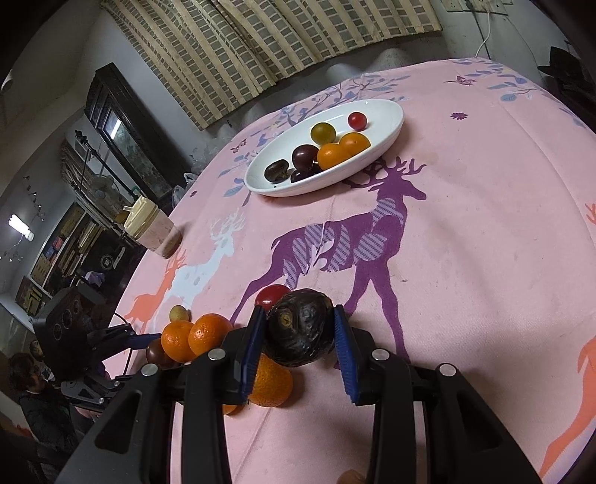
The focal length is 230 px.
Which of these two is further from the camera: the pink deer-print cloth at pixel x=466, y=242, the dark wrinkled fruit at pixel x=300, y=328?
the pink deer-print cloth
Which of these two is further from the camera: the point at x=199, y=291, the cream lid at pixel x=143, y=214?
the cream lid at pixel x=143, y=214
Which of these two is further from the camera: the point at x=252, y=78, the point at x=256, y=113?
the point at x=256, y=113
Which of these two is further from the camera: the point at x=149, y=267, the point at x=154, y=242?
the point at x=149, y=267
